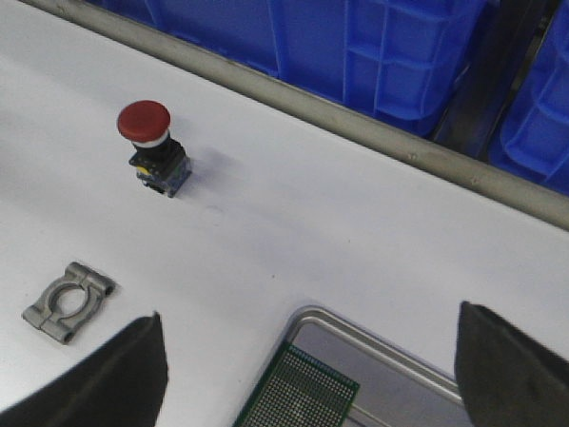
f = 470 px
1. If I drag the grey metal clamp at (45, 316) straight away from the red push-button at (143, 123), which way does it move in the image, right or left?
left
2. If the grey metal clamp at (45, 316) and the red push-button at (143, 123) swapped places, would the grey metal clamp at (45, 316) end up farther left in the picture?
no
